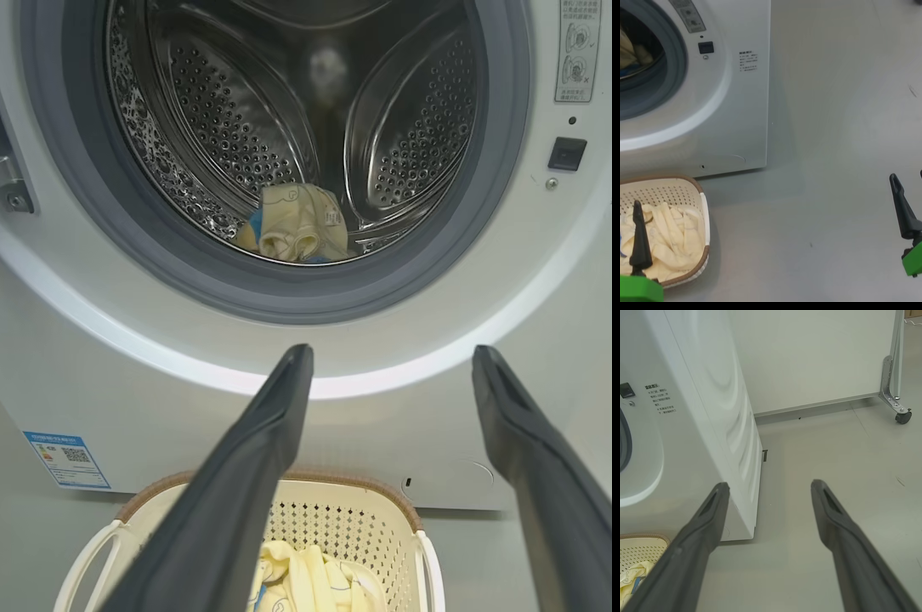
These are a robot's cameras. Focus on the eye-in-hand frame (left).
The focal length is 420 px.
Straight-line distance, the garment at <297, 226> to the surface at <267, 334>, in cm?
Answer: Approx. 13.0 cm
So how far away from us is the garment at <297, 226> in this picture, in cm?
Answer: Approx. 45.8 cm
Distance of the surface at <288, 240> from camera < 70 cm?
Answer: Yes
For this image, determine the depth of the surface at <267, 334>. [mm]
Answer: Approx. 399 mm
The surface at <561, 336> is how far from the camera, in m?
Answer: Approx. 0.326 m
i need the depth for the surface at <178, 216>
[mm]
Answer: Approx. 414 mm
